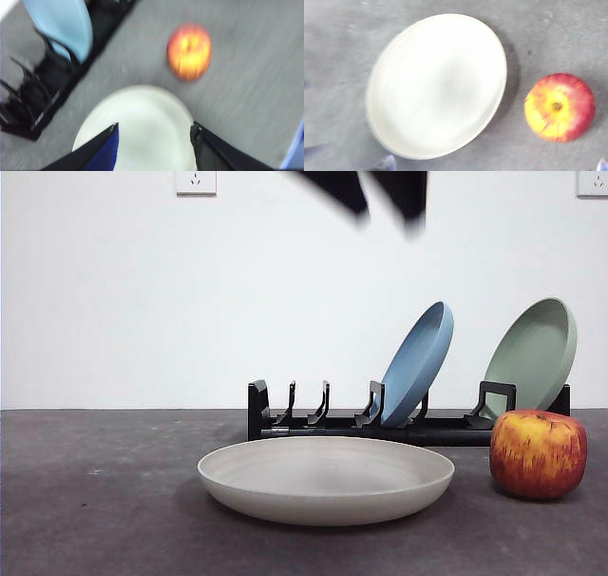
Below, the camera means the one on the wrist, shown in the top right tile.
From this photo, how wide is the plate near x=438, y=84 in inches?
8.0 inches

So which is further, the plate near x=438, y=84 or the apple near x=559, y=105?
The plate

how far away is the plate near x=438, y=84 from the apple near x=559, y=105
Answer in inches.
7.6 inches

